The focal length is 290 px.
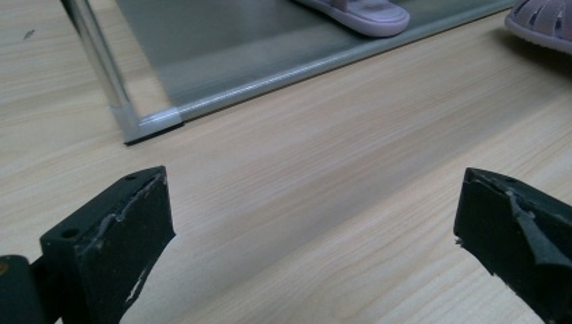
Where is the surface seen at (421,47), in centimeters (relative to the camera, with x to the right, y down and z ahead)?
(12.4, -10.5, 26.6)

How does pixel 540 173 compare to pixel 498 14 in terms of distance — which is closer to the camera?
pixel 540 173

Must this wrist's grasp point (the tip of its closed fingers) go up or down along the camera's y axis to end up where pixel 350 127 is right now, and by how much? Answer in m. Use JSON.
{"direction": "up", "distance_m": 0.031}

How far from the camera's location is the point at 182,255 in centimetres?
14.0

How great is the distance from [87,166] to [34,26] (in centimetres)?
18.6

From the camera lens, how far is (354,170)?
6.94 inches

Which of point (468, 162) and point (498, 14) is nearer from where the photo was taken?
point (468, 162)

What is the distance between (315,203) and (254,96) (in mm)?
95

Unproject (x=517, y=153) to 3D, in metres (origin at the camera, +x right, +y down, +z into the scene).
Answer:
(0.153, -0.006, 0.192)

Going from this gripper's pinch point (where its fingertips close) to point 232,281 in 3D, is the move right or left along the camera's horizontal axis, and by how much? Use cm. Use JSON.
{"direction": "left", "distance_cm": 3.4}

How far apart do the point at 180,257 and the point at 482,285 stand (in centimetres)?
14.5

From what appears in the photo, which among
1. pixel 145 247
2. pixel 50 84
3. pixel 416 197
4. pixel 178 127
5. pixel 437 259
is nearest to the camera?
pixel 145 247

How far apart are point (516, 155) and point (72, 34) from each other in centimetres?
35.9

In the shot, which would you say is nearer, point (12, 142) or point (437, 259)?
point (437, 259)

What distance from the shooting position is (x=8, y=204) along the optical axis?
152mm

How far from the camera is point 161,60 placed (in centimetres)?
23.2

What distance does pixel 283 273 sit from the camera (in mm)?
138

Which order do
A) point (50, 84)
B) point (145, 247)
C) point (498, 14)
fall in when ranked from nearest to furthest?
point (145, 247) → point (50, 84) → point (498, 14)

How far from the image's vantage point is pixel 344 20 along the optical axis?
0.258 m

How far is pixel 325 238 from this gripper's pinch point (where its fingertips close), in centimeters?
4.9

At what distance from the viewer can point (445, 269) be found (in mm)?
142

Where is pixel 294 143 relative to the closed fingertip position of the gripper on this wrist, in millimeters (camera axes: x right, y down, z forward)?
(-4, -19, 74)

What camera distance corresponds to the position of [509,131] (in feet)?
0.671

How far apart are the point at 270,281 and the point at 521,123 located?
0.690ft

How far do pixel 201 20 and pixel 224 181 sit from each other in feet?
0.598

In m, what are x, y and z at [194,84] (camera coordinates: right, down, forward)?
(-0.067, -0.057, 0.216)

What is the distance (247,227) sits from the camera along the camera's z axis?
5.94 inches
